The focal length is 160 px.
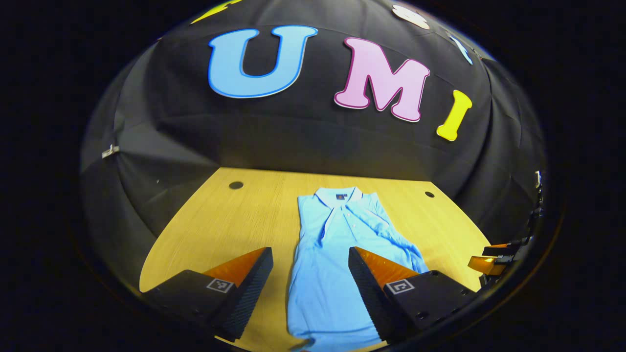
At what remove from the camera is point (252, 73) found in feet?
1.084

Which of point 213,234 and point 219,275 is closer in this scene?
point 219,275

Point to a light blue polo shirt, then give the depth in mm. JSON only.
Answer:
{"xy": [332, 244], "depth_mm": 341}

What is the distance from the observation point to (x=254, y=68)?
320 mm

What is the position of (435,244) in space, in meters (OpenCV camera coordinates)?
(0.380, 0.227, 0.330)

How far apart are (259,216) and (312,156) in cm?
31.5

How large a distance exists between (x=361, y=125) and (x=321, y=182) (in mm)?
281

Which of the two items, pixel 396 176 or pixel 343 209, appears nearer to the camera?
pixel 343 209

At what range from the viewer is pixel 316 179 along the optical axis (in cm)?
61.9

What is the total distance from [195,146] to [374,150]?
2.372 feet

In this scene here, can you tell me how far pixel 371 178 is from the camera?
26.64 inches

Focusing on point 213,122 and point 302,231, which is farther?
point 213,122

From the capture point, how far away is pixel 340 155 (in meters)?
0.579

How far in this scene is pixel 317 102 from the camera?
426 millimetres

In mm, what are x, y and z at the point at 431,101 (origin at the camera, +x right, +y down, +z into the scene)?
(448, -335, 386)

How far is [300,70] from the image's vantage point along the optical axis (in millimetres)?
345

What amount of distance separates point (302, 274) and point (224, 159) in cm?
56.2

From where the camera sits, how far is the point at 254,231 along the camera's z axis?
1.155ft

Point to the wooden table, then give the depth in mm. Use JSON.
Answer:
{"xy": [220, 225], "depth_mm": 345}
